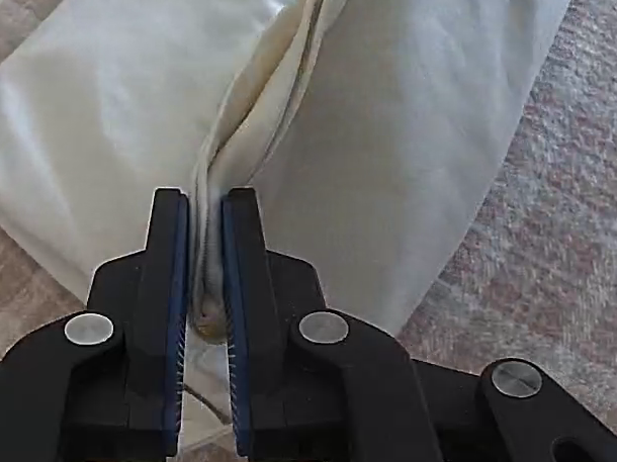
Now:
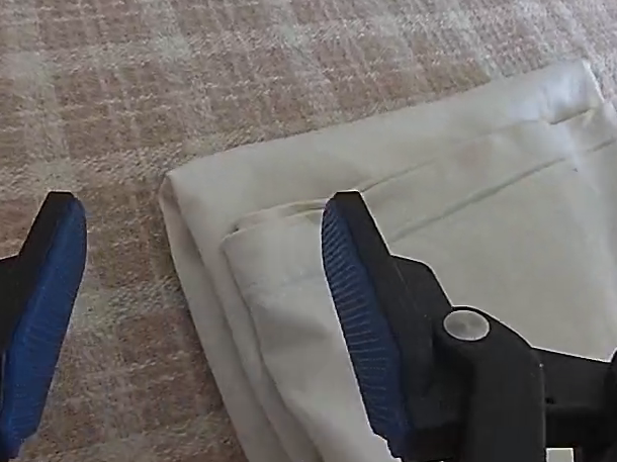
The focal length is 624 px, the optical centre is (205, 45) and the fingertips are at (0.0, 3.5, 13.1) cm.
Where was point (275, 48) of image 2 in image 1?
out of view
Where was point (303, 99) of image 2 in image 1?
[14, 36]
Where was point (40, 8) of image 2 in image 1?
out of view
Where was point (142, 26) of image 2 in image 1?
out of view
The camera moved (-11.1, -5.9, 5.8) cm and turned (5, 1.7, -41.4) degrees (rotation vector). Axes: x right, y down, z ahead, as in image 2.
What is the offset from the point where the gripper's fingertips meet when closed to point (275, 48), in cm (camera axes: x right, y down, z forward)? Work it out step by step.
Same point in image 1: out of view, so can't triangulate
Depth by eye: about 22.3 cm
Right of the camera = (x - centre x) * depth / focal length = (275 - 205) * 22.3 / 624 = 2.5 cm
Down from the camera = (y - centre y) * depth / focal length = (48 - 45) * 22.3 / 624 = 0.1 cm
Offset = (right, down, depth) - fingertips = (2.5, 0.1, 22.3) - (0.0, 3.5, 13.1) = (2.5, -3.4, 9.2) cm
Between the fingers? no
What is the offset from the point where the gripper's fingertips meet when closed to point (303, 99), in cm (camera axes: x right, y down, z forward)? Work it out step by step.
Same point in image 1: (14, 36)
Lens distortion: small
With the camera's turn undone = (14, 36) rotated by (-5, -1.7, 41.4) degrees = (32, -45)
Parallax in x = 32 - 303 = -271 px
Pixels from centre = 32 - 205 = -173 px
Depth = (focal length * move right - pixels from centre * move ahead) / parallax = (624 * (-11.1) - (-173) * 5.8) / (-271) = (-6926.4 - (-1003.4)) / (-271) = -5923 / (-271) = 21.9 cm
Right of the camera = (x - centre x) * depth / focal length = (303 - 205) * 21.9 / 624 = 3.4 cm
Down from the camera = (y - centre y) * depth / focal length = (99 - 45) * 21.9 / 624 = 1.9 cm
Offset = (right, down, depth) - fingertips = (3.4, 1.9, 21.9) - (0.0, 3.5, 13.1) = (3.4, -1.6, 8.8) cm
Between the fingers? no
